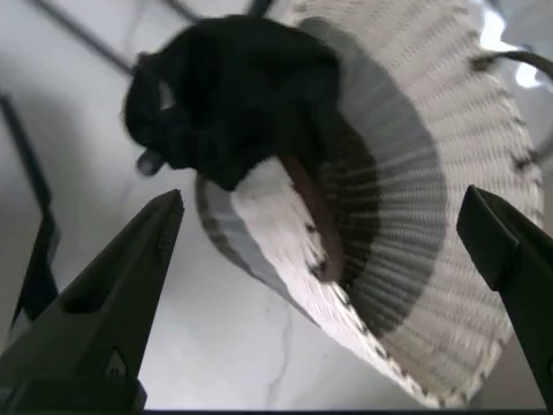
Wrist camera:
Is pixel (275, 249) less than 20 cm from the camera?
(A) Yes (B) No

B

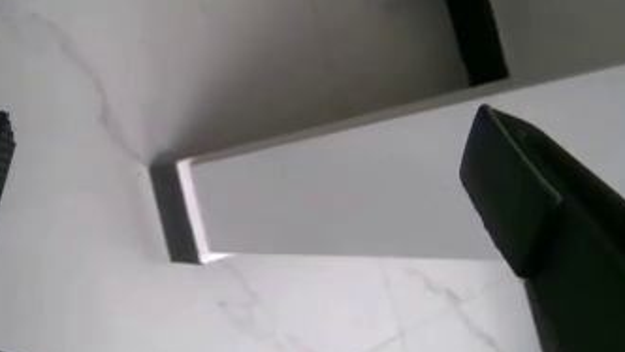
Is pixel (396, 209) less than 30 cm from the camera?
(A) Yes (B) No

B

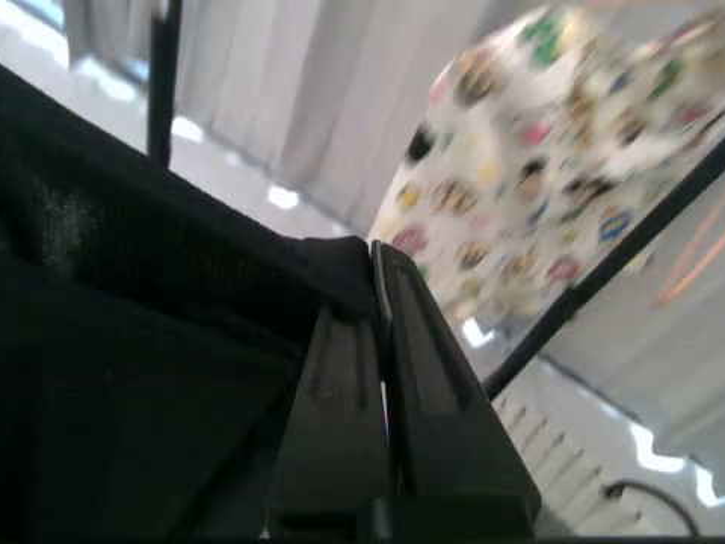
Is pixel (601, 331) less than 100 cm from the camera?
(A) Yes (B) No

B

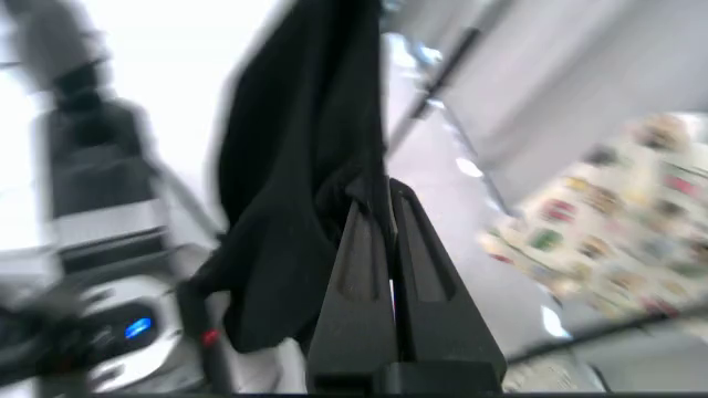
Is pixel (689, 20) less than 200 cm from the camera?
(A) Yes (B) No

A

